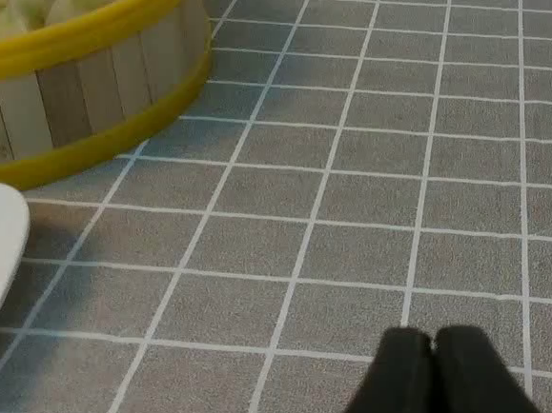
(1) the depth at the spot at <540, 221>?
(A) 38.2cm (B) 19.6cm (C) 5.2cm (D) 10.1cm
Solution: A
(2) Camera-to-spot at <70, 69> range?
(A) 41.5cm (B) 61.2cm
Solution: A
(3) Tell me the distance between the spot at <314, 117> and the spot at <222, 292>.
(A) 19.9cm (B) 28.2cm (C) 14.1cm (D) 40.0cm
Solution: C
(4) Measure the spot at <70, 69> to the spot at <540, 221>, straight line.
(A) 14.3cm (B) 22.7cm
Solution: B
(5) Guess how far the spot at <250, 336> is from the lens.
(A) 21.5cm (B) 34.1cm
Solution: B
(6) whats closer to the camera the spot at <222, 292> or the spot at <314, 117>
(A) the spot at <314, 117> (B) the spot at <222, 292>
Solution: B
